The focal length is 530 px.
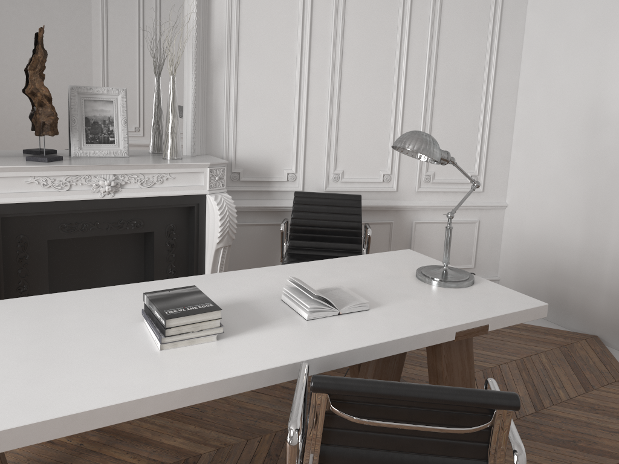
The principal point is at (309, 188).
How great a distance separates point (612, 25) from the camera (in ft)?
11.9

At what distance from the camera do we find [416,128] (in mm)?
4138

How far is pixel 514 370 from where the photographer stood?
3.24m

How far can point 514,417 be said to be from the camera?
9.00ft

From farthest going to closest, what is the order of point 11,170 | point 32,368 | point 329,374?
point 329,374 → point 11,170 → point 32,368

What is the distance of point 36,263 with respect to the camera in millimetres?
3057

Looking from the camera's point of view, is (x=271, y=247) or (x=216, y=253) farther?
(x=271, y=247)

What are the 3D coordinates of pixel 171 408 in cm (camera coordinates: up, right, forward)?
(-61, -38, 147)

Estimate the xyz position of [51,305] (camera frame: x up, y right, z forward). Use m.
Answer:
(-0.44, -0.97, 2.00)

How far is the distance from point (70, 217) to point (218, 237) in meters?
0.87

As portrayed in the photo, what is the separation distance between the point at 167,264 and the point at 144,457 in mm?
1343

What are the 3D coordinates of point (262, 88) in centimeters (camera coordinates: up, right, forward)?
(71, -34, 379)

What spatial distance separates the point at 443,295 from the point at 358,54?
218 cm

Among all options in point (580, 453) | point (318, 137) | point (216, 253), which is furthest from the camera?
point (318, 137)

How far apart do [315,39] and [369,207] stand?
1316mm

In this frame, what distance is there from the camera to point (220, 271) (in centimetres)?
347

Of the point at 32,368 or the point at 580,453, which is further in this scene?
the point at 580,453

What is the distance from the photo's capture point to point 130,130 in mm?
3444

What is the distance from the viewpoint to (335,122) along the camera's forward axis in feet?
13.0

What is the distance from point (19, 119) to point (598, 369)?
150 inches

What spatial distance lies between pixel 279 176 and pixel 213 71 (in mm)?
879

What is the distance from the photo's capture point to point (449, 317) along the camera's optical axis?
2.07 meters

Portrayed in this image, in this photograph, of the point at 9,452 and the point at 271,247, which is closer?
the point at 9,452
